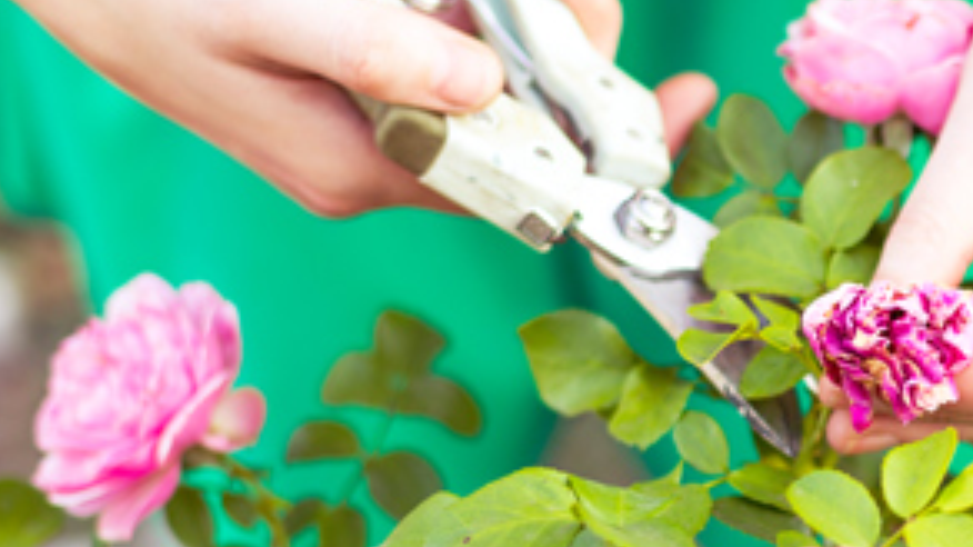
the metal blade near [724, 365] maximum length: 6.7 cm
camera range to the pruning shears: 62.1 cm
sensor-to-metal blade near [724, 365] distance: 56.2 cm
